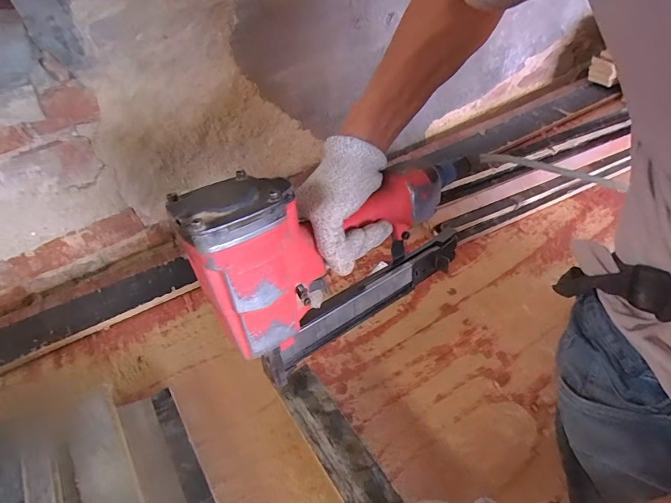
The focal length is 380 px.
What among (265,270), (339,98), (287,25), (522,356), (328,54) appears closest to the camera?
(265,270)

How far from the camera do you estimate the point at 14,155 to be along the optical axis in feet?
1.629

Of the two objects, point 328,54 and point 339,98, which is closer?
point 328,54

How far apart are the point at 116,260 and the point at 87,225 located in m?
0.089

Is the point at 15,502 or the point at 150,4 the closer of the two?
the point at 15,502

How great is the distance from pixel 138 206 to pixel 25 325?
0.761ft

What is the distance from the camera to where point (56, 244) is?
1.910ft

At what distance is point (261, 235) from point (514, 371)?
0.405 m

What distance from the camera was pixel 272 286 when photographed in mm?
299

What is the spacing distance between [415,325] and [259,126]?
41.3 cm

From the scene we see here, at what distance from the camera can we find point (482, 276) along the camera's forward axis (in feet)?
1.962

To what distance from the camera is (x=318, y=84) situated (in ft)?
2.164

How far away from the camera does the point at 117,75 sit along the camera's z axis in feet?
1.596

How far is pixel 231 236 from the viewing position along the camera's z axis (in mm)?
254

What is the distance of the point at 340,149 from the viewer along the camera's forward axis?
1.099ft

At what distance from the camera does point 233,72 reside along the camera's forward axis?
55.7 centimetres

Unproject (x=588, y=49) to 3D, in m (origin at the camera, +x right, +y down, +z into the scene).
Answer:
(0.709, -0.568, 1.054)

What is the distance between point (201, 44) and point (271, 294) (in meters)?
0.404

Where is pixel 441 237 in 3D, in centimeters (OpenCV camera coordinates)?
(14.2, -1.9, 50.6)

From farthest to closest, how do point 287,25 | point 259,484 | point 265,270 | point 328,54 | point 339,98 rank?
point 339,98, point 328,54, point 287,25, point 259,484, point 265,270

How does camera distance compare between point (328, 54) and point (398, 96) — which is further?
point (328, 54)

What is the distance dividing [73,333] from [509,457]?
600 millimetres

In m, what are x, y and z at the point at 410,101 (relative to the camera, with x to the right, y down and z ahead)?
(0.073, -0.145, 0.363)
